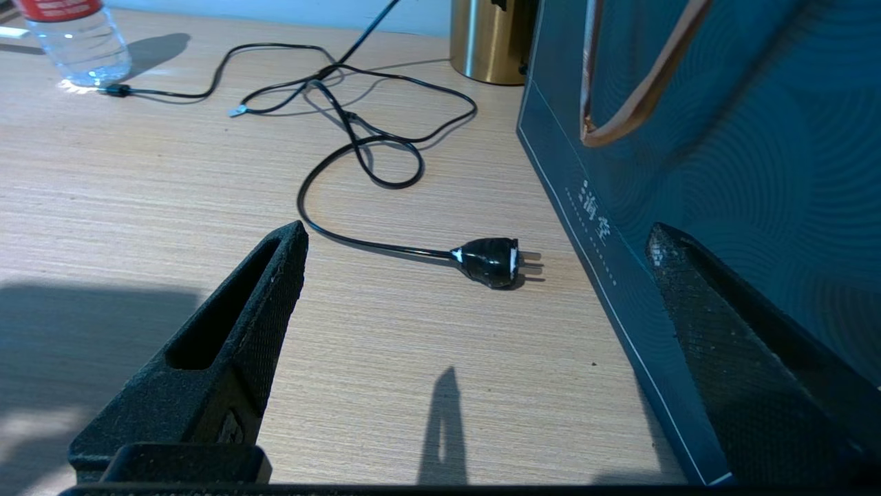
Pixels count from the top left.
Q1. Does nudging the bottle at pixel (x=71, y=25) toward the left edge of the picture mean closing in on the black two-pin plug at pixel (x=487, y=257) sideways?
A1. no

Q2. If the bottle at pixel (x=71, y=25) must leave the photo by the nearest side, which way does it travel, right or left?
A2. left

